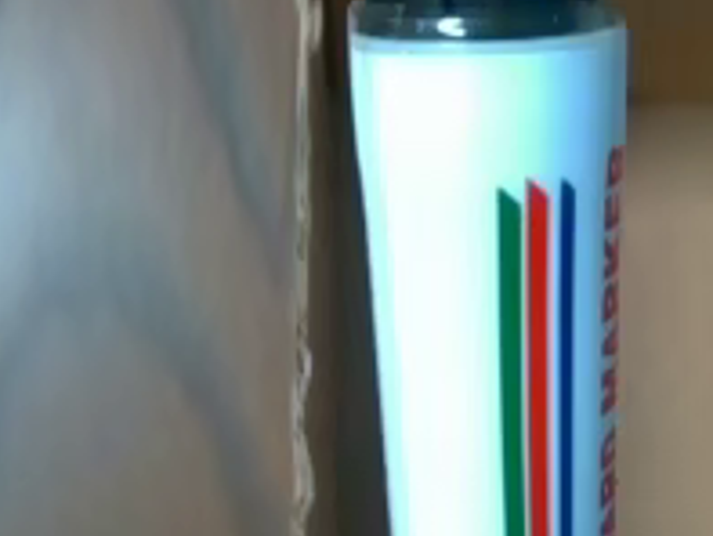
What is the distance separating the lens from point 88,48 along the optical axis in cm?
27.3

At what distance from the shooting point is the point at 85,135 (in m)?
0.271

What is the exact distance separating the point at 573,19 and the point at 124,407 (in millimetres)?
216

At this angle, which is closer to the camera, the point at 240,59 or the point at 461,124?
the point at 461,124

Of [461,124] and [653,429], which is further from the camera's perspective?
[653,429]

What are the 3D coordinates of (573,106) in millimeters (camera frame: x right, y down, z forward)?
(12, -9, 63)

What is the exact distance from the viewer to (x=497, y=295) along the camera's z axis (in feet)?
0.214

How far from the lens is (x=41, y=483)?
0.264 meters

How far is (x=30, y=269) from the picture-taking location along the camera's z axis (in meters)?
0.268

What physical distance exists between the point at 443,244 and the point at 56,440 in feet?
0.705

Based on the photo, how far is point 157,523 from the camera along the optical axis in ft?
0.862

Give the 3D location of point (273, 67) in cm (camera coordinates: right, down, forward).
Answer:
(-1.7, -4.4, 27.3)

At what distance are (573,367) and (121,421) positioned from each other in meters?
0.210

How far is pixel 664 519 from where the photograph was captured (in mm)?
263

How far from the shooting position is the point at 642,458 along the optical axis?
264mm

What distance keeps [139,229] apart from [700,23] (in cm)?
12.9

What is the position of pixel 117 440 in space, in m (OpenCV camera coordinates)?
(-0.052, 0.038, 0.265)

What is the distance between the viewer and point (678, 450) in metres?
0.264
